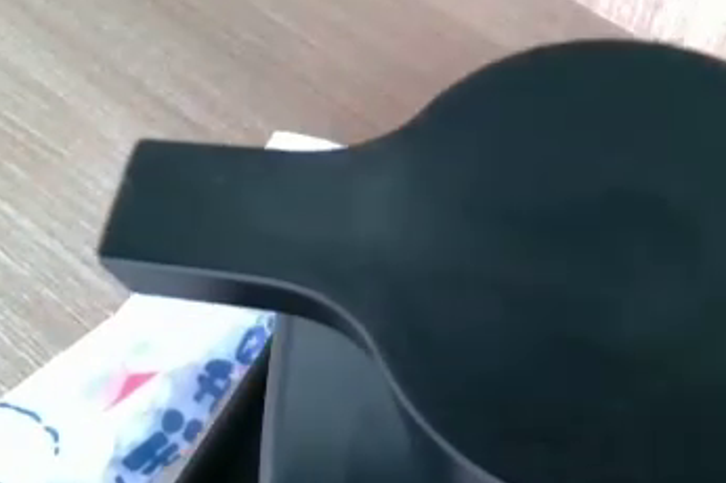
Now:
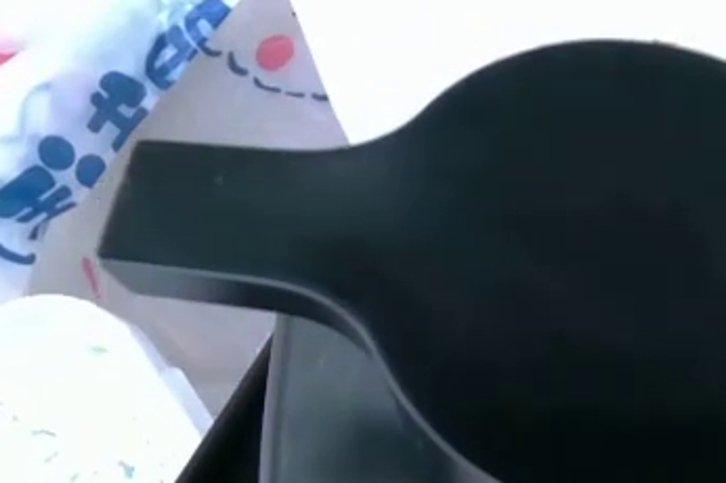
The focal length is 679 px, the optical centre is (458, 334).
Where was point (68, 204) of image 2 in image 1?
[175, 457]
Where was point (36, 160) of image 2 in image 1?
[159, 428]
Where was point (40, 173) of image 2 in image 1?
[160, 436]
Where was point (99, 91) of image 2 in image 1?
[203, 373]
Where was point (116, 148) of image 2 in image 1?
[209, 409]
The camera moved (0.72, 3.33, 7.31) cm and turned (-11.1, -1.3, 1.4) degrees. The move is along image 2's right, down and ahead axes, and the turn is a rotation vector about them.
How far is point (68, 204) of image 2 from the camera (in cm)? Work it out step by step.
Match in image 1: (175, 457)
Lens distortion: small
With the camera's turn undone = (175, 457) rotated by (11.1, 1.3, -1.4) degrees = (199, 330)
Disparity in x = 199 - 68 = 131 px
Pixels from centre = 199 - 458 = -259 px
Depth = (focal length * move right - pixels from centre * move ahead) / disparity = (679 * 0.72 - (-259) * 7.31) / 131 = (488.88 - (-1893.29)) / 131 = 2382.17 / 131 = 18.2 cm
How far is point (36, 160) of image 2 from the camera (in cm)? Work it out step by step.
Match in image 1: (159, 428)
Lens distortion: small
With the camera's turn undone = (159, 428) rotated by (11.1, 1.3, -1.4) degrees = (181, 303)
Disparity in x = 181 - 36 = 145 px
Pixels from centre = 181 - 458 = -277 px
Depth = (focal length * move right - pixels from centre * move ahead) / disparity = (679 * 0.72 - (-277) * 7.31) / 145 = (488.88 - (-2024.87)) / 145 = 2513.75 / 145 = 17.3 cm
